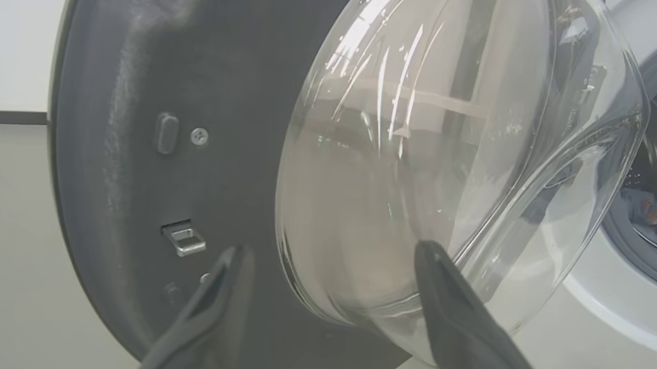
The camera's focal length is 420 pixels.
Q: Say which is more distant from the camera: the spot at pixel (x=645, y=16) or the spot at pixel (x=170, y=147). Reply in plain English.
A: It would be the spot at pixel (x=645, y=16).
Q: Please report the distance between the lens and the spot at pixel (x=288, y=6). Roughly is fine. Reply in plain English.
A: Maybe 7 inches.
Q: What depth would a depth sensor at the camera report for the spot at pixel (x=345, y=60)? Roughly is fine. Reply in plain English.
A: I'd say 7 inches.
